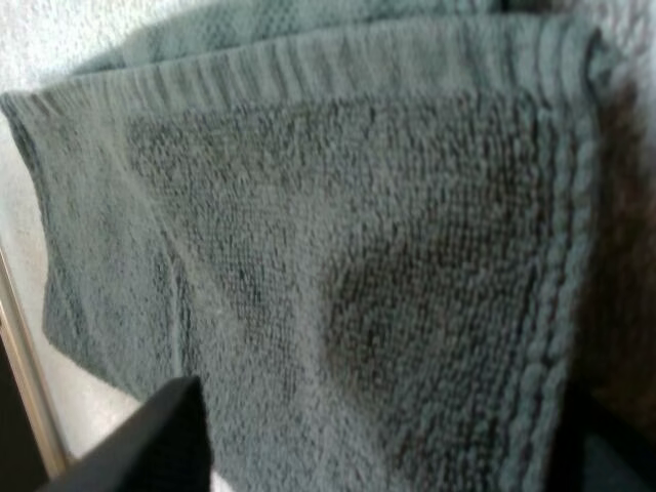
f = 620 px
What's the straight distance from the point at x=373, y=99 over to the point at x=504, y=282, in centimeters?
About 4.2 cm.
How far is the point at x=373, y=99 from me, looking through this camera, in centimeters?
About 11.8 cm.
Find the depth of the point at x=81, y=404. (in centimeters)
About 48.1 cm.
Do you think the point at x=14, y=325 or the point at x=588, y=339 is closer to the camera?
The point at x=588, y=339.
